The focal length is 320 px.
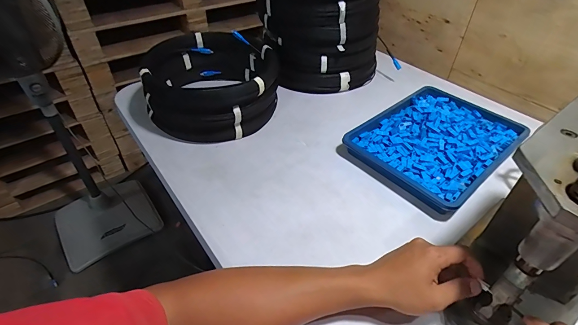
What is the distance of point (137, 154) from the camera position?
1.549 m

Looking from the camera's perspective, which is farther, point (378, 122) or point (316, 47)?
point (316, 47)

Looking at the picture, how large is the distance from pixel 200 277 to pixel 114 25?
1.183 m

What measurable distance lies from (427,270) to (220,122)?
437 millimetres

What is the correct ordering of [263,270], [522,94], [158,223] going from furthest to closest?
1. [158,223]
2. [522,94]
3. [263,270]

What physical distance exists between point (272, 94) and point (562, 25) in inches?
26.23

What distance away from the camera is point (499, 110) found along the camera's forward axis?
31.63 inches

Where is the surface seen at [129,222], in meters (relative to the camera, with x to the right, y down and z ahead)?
(-0.659, 0.250, 1.319)

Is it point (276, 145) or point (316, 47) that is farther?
point (316, 47)

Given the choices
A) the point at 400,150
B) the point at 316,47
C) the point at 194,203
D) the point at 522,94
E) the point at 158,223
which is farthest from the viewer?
the point at 158,223

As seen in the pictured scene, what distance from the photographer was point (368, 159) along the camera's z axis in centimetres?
61.4

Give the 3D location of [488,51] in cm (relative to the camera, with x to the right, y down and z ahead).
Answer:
(53.2, -29.5, 85.1)

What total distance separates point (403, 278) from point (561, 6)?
74.1cm

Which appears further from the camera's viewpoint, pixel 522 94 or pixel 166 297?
pixel 522 94

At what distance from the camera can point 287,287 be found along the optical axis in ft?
1.223

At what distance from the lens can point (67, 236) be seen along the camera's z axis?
1.255m

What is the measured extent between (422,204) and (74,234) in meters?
1.298

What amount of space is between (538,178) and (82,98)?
1.471 meters

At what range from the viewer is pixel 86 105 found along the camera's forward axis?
1300mm

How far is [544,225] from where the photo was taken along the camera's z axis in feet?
0.943

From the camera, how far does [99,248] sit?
1.234 meters

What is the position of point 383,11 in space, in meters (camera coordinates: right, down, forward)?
(0.306, -0.490, 1.038)

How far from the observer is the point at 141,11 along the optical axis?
4.055 ft
